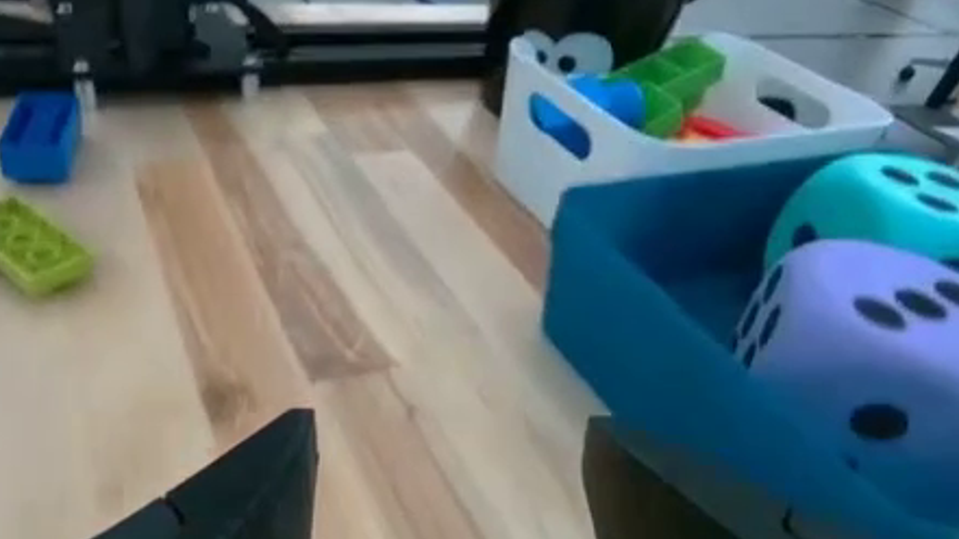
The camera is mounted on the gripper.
Would the test x > width / 2 evaluate to true for the cyan die located at (907, 209)? Answer: Yes.
Quick one, camera's view: which side of the purple die located at (886, 351) is farther from the gripper, left or right? Answer: Right.
From the wrist camera's view, if the gripper slides left, is it moving away from or toward the purple die located at (886, 351)? Answer: Away from.
